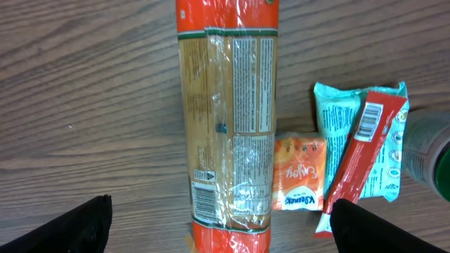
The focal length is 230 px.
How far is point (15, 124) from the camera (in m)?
0.231
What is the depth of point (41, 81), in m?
0.218
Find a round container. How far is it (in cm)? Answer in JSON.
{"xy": [425, 164], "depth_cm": 17.9}
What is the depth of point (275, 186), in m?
0.217
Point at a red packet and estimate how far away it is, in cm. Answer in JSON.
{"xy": [383, 105], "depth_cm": 18.7}
